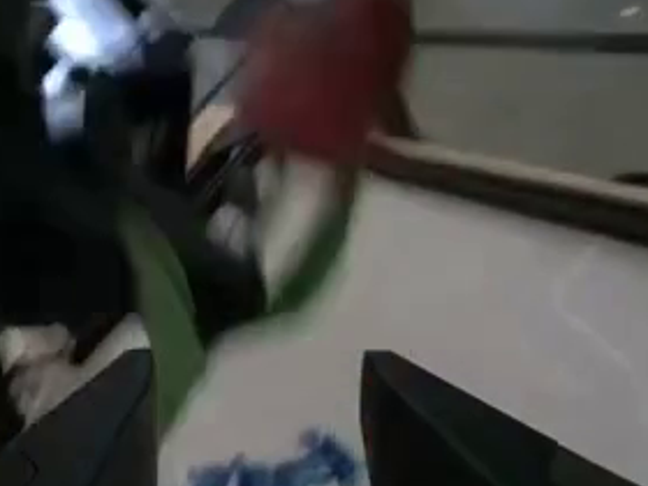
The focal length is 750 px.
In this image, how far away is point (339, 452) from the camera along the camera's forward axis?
49.0 centimetres

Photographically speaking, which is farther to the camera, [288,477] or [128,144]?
[288,477]

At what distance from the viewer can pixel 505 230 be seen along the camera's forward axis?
547mm

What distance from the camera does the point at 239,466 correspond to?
524mm

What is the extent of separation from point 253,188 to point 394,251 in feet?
0.64

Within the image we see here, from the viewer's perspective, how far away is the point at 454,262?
0.55m

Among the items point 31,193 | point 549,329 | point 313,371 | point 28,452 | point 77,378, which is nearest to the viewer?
point 28,452

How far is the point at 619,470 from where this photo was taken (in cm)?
40.1

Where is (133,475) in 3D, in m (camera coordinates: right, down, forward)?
(-0.021, 0.025, 0.078)

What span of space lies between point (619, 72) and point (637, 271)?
62.27 inches

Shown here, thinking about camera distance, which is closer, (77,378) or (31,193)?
(31,193)

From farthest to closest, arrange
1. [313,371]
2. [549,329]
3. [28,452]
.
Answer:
[313,371] > [549,329] > [28,452]

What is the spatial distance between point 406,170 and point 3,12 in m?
0.46

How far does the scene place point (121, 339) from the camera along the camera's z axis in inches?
27.39

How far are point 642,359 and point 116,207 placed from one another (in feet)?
1.08

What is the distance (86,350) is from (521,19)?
1.91 metres

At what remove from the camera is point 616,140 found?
1.76 m

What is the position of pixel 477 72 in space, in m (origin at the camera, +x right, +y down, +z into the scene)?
(0.419, -0.478, 2.220)

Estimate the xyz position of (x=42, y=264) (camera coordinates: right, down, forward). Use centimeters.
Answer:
(-7.9, 0.6, 20.0)

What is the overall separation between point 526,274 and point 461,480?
450 mm

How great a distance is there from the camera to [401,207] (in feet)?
2.03

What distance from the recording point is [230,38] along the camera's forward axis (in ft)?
10.99

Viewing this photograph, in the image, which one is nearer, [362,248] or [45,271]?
[45,271]
